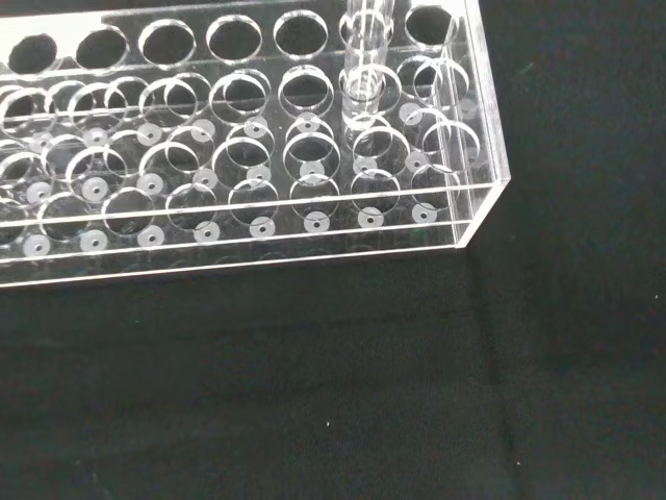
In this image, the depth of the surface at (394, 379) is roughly 26.1 centimeters.
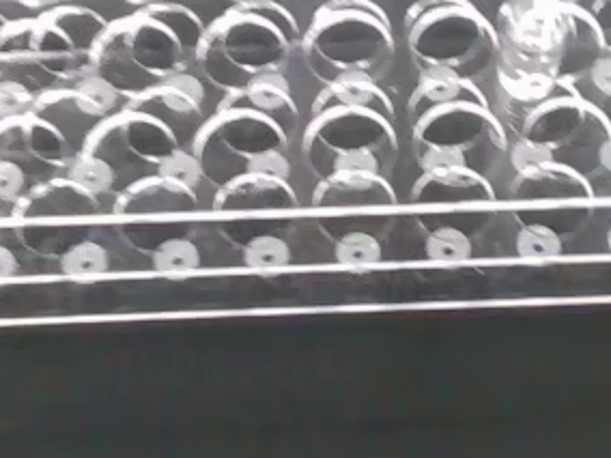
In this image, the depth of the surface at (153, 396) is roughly 33.7 centimeters.
